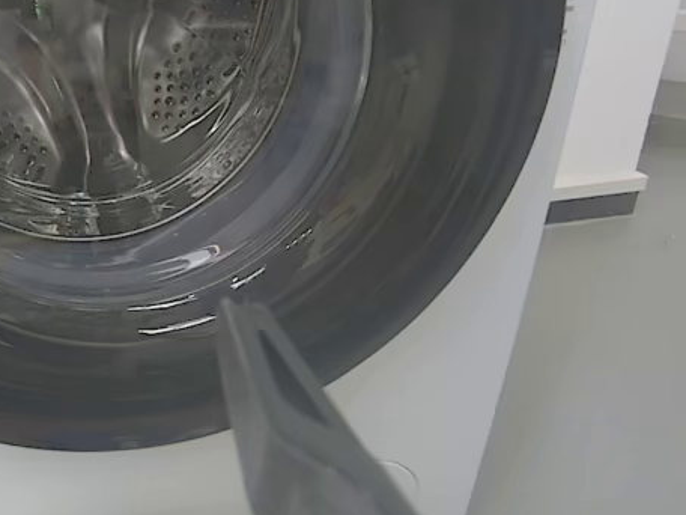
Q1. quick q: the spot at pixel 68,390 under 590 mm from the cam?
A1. Yes

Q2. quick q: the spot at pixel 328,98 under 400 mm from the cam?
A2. No

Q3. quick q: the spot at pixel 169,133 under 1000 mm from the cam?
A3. Yes

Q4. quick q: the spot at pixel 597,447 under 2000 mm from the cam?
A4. Yes

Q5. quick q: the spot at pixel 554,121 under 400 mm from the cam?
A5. No

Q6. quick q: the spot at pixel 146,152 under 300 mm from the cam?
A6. No

